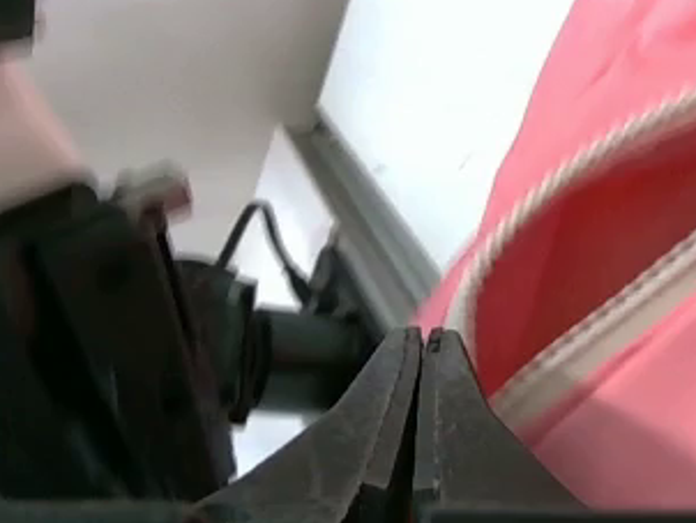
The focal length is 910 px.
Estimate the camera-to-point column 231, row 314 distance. 48.8 cm
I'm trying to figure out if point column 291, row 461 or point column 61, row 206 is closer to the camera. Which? point column 291, row 461
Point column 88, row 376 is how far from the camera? 20.0 cm
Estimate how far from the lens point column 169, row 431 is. 20.5 cm
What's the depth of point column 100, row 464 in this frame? 20.1 cm
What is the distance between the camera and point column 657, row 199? 18.8 cm
